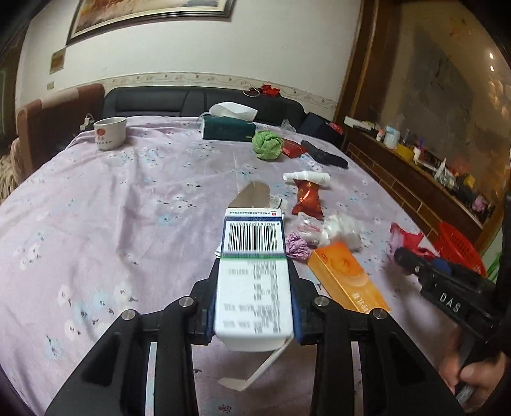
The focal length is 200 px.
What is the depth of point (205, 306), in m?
0.074
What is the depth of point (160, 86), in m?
1.297
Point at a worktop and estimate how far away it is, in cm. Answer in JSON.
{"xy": [127, 208], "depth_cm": 21.2}
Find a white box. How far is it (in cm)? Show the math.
Position in the image: (252, 275)
Edge pixels: (217, 279), (289, 280)
Span in the image = √((289 - 217)² + (280 - 279)²) = 72 px
Physical span ≈ 3.4 cm
Distance = focal length · physical span / span in the image = 200 · 3.4 / 72 = 9.4 cm
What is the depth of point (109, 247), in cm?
16.2
